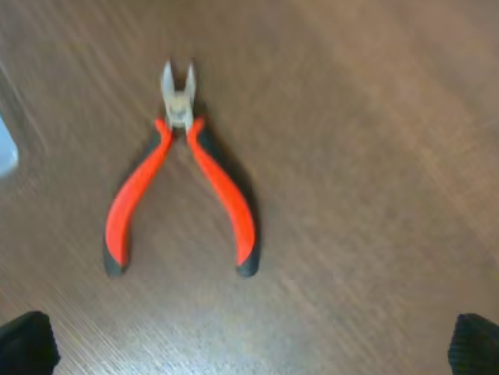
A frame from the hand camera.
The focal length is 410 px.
If I wanted my jaws lined up with the pliers, how far would I slide sideways? [millimetres]
Answer: 15 millimeters to the left
Along the gripper's pointing direction, how far is the fingertip plane from the pliers? [millimetres]
Answer: approximately 115 millimeters
